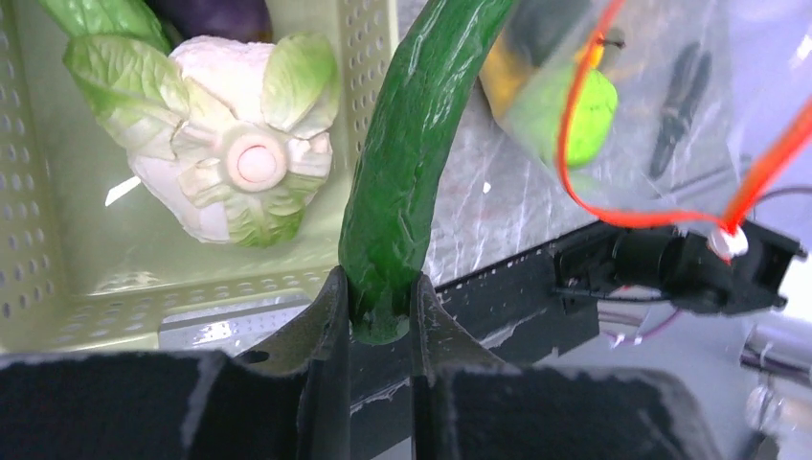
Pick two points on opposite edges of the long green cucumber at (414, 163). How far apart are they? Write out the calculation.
True size ~ 2.3 cm
Opposite edges: (365, 148), (442, 172)
Size in pixels = sqrt((442 - 365)**2 + (172 - 148)**2) = 81 px
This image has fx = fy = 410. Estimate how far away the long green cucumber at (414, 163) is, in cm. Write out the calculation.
Depth = focal length * true size / size in pixels = 410 * 2.3 / 81 = 11.6 cm
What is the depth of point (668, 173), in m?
0.51
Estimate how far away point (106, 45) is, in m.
0.19
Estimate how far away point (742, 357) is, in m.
0.63
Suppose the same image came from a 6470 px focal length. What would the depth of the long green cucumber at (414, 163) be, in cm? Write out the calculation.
Depth = focal length * true size / size in pixels = 6470 * 2.3 / 81 = 183.7 cm
